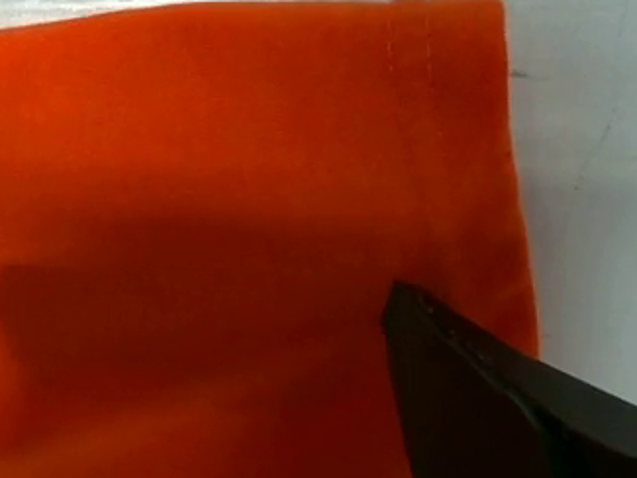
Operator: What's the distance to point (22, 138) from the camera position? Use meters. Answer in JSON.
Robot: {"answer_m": 0.14}
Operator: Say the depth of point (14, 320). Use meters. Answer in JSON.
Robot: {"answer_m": 0.15}
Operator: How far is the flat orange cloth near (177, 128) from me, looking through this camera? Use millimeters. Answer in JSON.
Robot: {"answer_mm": 142}
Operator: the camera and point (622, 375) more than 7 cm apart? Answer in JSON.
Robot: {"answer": true}
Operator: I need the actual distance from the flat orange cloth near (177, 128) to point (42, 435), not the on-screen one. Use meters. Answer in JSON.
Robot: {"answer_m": 0.07}
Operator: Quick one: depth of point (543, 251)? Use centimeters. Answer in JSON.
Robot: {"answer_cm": 15}
